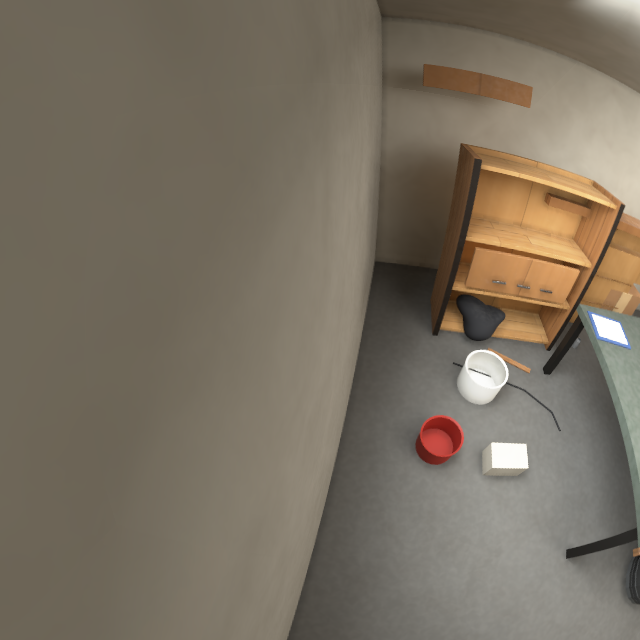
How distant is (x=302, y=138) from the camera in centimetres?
39.4

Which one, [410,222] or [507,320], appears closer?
[507,320]

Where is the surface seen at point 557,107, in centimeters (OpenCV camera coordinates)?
(214.7, -192.1, 162.4)

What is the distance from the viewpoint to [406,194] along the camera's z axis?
8.976 ft

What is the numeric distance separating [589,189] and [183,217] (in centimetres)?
258.4

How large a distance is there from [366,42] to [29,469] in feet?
5.11

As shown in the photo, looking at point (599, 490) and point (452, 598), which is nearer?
point (452, 598)

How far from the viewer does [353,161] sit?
91.0 centimetres

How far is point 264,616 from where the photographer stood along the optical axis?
1.651ft

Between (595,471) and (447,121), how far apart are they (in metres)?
3.18

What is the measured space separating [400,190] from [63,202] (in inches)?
119.78

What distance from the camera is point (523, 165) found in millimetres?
1621

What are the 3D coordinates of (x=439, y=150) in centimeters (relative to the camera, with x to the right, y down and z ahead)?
(110.5, -156.7, 233.1)

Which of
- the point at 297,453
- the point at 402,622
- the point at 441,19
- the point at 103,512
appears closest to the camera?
the point at 103,512

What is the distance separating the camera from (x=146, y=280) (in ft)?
0.53

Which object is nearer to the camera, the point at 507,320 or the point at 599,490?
the point at 599,490

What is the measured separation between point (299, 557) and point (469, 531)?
114.8 cm

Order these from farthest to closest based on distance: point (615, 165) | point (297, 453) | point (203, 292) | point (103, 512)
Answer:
point (615, 165) > point (297, 453) > point (203, 292) > point (103, 512)

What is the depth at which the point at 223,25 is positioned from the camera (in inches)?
6.00

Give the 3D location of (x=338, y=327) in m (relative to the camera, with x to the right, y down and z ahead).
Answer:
(0.064, 0.026, 1.044)

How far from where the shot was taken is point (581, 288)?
179.5 centimetres

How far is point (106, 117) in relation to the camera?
10.0 cm

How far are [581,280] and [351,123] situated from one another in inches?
90.46
